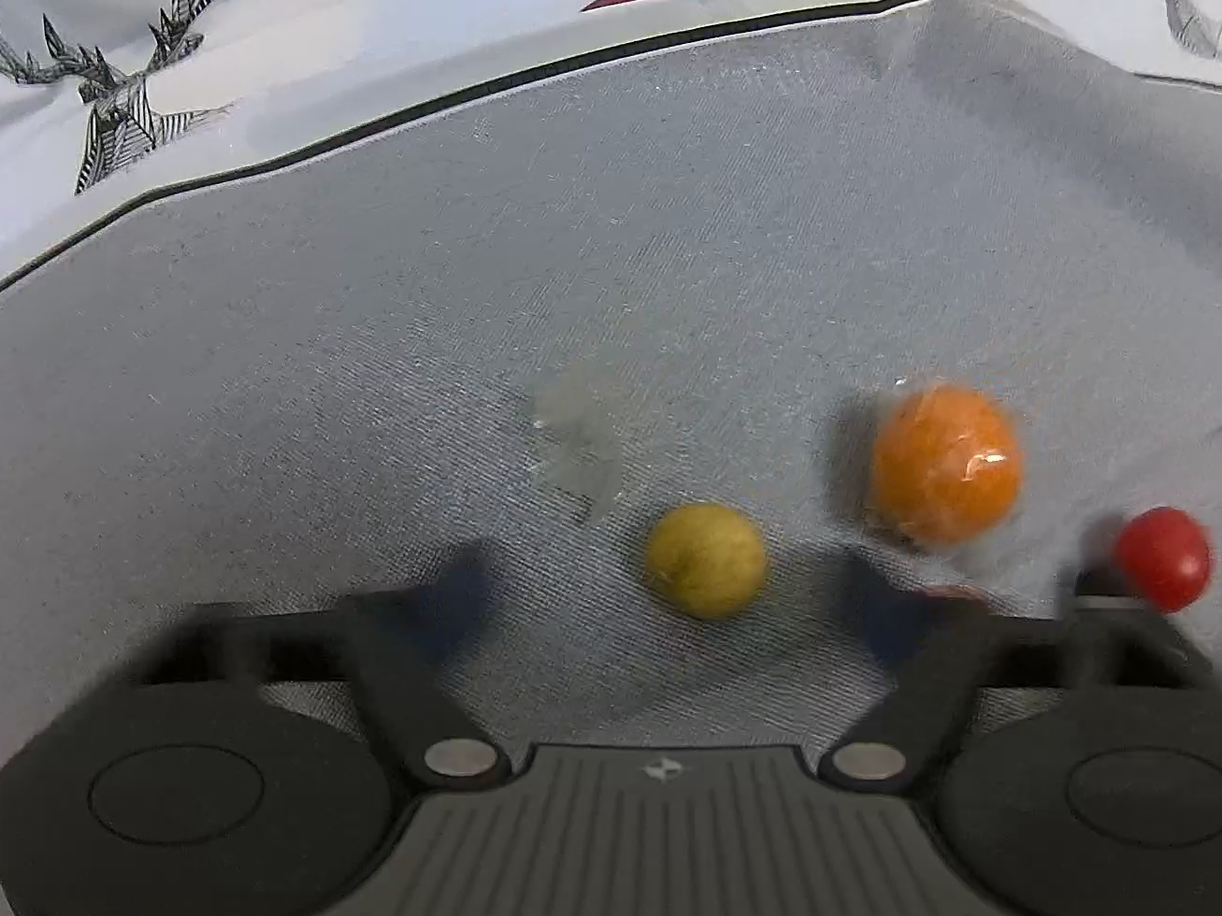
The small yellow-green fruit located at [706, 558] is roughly 28 mm across.
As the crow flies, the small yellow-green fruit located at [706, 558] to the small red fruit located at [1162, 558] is 123 mm.
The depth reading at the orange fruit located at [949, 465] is 144 mm.
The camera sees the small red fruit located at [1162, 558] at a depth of 146 mm.
